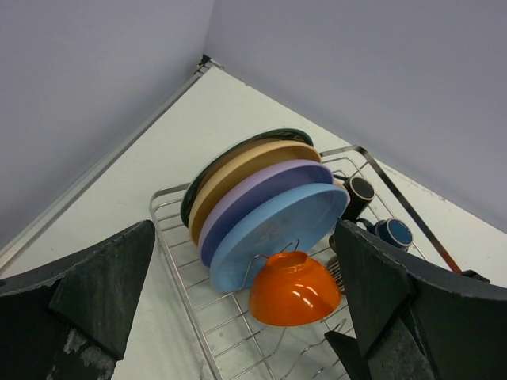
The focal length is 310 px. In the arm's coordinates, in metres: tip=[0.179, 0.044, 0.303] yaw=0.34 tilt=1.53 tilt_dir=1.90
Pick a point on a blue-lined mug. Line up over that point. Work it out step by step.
Blue-lined mug: pixel (392, 232)
Going straight down, the gripper lands at: (163, 360)
Error right in the image ≈ 0.299 m
Error up in the image ≈ 0.176 m
Image right, in the arm's axes = (cos(yaw), sin(yaw)) = (cos(0.34), sin(0.34)) = (0.943, 0.333)
Image up, in the arm's axes = (-sin(yaw), cos(yaw)) = (-0.333, 0.943)
Move = error right × image right + error up × image up = 0.299 × (0.943, 0.333) + 0.176 × (-0.333, 0.943) = (0.223, 0.266) m
New position = tip + move = (0.179, 0.044) + (0.223, 0.266) = (0.402, 0.310) m
Length of the move = √(0.223² + 0.266²) = 0.347 m
Lined up before moving (within 0.02 m)? 0.347 ≥ 0.02, so no
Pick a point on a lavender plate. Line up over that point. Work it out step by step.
Lavender plate: pixel (253, 194)
Going straight down, the gripper lands at: (163, 360)
Error right in the image ≈ 0.046 m
Error up in the image ≈ 0.126 m
Image right, in the arm's axes = (cos(yaw), sin(yaw)) = (cos(0.34), sin(0.34)) = (0.943, 0.333)
Image up, in the arm's axes = (-sin(yaw), cos(yaw)) = (-0.333, 0.943)
Move = error right × image right + error up × image up = 0.046 × (0.943, 0.333) + 0.126 × (-0.333, 0.943) = (0.001, 0.134) m
New position = tip + move = (0.179, 0.044) + (0.001, 0.134) = (0.180, 0.178) m
Length of the move = √(0.001² + 0.134²) = 0.134 m
Lined up before moving (within 0.02 m)? 0.134 ≥ 0.02, so no
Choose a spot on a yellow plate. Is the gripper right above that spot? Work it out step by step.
Yellow plate: pixel (238, 166)
Going straight down, the gripper lands at: (163, 360)
Error right in the image ≈ 0.024 m
Error up in the image ≈ 0.148 m
Image right, in the arm's axes = (cos(yaw), sin(yaw)) = (cos(0.34), sin(0.34)) = (0.943, 0.333)
Image up, in the arm's axes = (-sin(yaw), cos(yaw)) = (-0.333, 0.943)
Move = error right × image right + error up × image up = 0.024 × (0.943, 0.333) + 0.148 × (-0.333, 0.943) = (-0.027, 0.148) m
New position = tip + move = (0.179, 0.044) + (-0.027, 0.148) = (0.152, 0.192) m
Length of the move = √((-0.027)² + 0.148²) = 0.150 m
Lined up (within 0.02 m)? 0.150 ≥ 0.02, so no
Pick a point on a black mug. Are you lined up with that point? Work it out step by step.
Black mug: pixel (358, 190)
Going straight down, the gripper lands at: (163, 360)
Error right in the image ≈ 0.251 m
Error up in the image ≈ 0.243 m
Image right, in the arm's axes = (cos(yaw), sin(yaw)) = (cos(0.34), sin(0.34)) = (0.943, 0.333)
Image up, in the arm's axes = (-sin(yaw), cos(yaw)) = (-0.333, 0.943)
Move = error right × image right + error up × image up = 0.251 × (0.943, 0.333) + 0.243 × (-0.333, 0.943) = (0.156, 0.313) m
New position = tip + move = (0.179, 0.044) + (0.156, 0.313) = (0.335, 0.357) m
Length of the move = √(0.156² + 0.313²) = 0.350 m
Lined up (within 0.02 m)? 0.350 ≥ 0.02, so no
